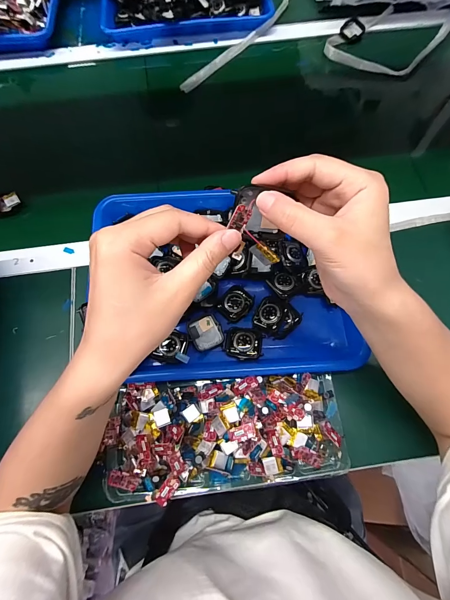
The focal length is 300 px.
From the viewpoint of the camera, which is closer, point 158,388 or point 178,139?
point 158,388

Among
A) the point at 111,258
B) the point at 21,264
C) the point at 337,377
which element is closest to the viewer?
the point at 111,258

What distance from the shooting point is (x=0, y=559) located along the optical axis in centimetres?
21.8

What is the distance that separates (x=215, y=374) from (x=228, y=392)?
0.095 ft

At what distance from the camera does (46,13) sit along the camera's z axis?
22.96 inches

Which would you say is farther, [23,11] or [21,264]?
[23,11]

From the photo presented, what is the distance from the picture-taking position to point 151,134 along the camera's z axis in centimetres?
102.5

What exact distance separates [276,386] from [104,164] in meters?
0.948

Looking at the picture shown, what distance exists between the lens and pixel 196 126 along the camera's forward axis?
106.7 centimetres

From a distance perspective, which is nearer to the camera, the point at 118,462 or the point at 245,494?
the point at 118,462

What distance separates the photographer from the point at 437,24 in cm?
57.9

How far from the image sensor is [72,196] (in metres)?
0.909

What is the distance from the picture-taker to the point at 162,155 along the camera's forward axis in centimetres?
107.9

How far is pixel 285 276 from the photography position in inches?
14.63

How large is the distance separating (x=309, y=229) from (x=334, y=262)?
0.028 metres

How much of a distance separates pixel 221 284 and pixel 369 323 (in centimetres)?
19.6

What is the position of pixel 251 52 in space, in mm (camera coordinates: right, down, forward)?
(52, -488, 589)

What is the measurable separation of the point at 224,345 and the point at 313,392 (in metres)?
0.117

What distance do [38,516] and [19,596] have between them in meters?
0.052

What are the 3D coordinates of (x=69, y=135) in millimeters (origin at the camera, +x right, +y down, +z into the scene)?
(-448, -475, 862)

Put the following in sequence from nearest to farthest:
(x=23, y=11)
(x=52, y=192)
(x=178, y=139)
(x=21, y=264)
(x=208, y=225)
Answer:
(x=208, y=225) → (x=21, y=264) → (x=23, y=11) → (x=52, y=192) → (x=178, y=139)

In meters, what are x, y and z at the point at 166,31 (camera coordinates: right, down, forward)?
(-0.111, -0.513, 0.570)

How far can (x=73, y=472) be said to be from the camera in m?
0.258
